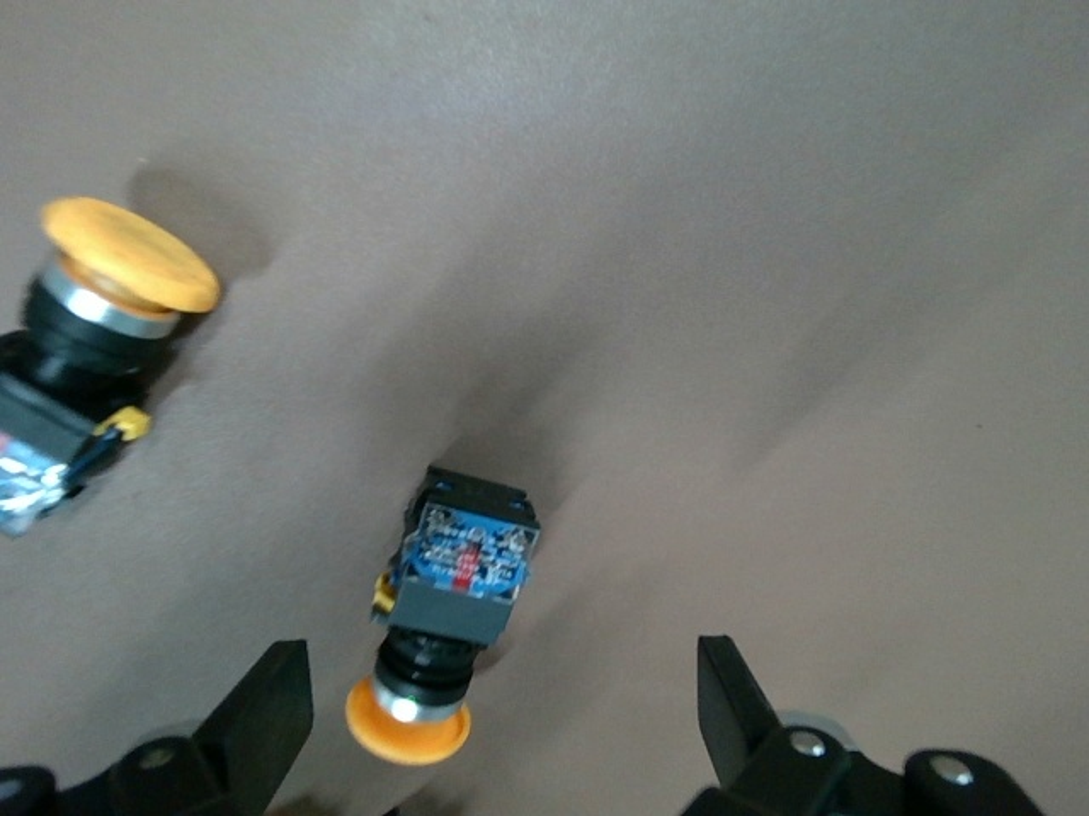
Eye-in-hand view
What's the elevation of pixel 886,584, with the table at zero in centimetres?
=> 0 cm
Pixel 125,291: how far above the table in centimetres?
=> 3 cm
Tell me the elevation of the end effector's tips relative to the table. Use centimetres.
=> 5 cm
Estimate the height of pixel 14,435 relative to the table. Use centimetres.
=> 3 cm
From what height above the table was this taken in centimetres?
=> 19 cm
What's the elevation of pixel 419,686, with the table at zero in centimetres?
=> 3 cm
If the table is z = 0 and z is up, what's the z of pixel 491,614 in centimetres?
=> 3 cm
